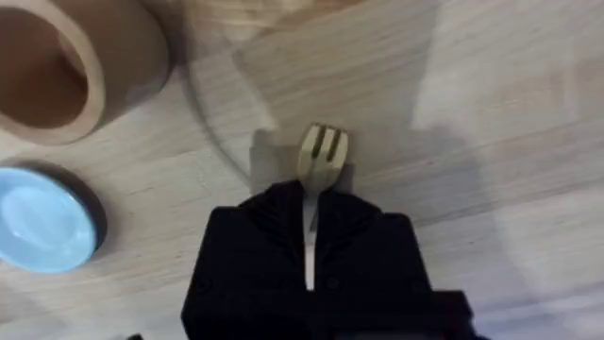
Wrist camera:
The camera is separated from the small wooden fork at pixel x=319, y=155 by 0.20m.
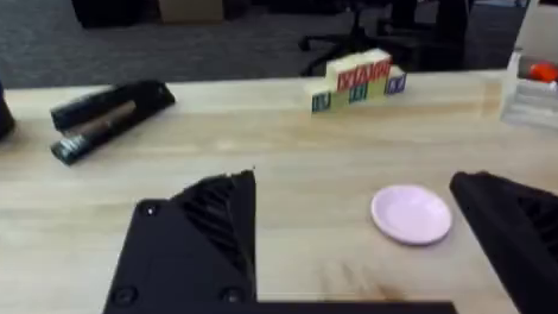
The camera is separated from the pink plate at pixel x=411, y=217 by 0.46m.
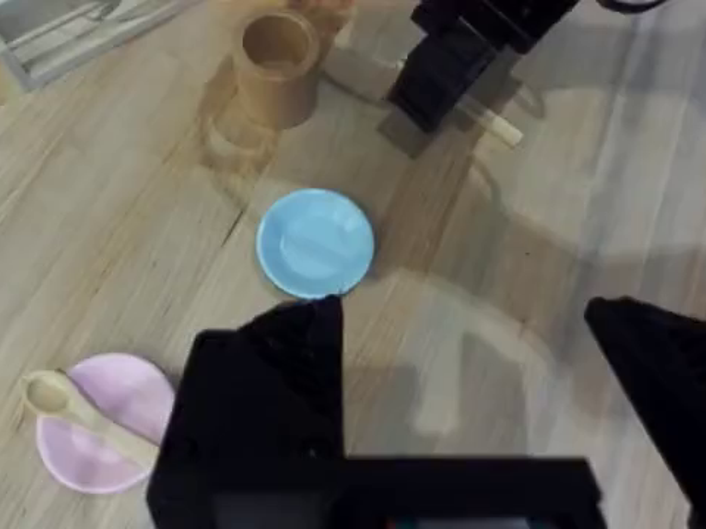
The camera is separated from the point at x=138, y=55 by 0.40m.
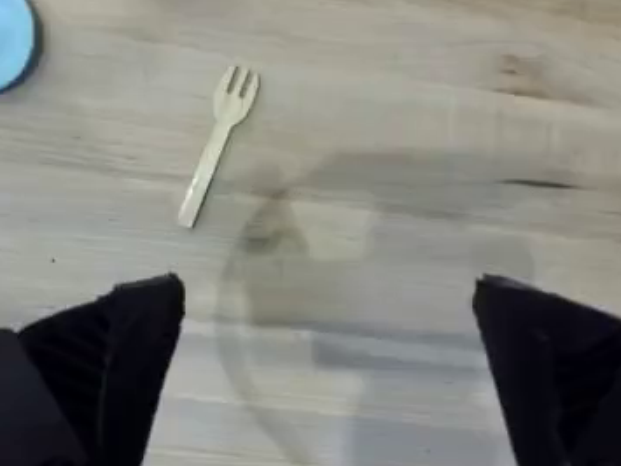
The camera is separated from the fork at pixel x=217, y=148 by 0.43m.
